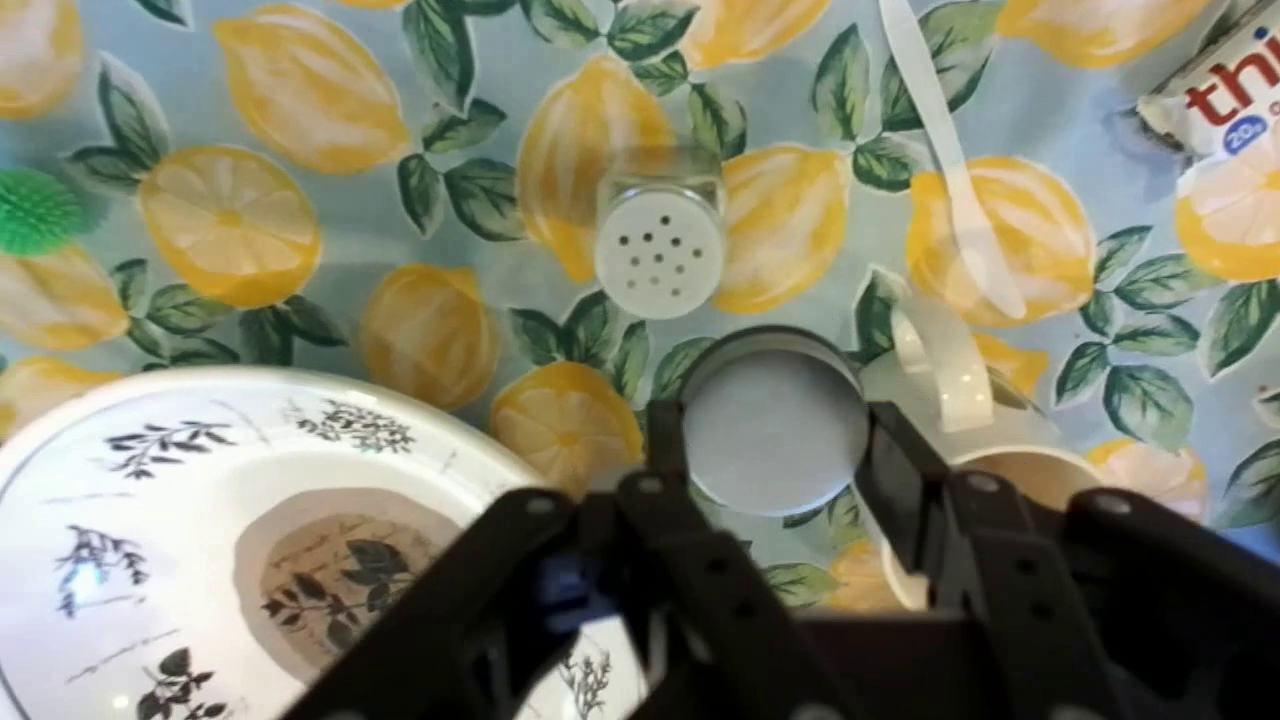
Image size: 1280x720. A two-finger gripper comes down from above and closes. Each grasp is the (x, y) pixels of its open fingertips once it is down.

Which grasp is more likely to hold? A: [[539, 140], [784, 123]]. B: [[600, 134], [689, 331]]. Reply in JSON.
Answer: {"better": "B", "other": "slips"}

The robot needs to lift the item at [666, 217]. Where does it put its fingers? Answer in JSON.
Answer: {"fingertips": [[571, 218], [750, 249]]}

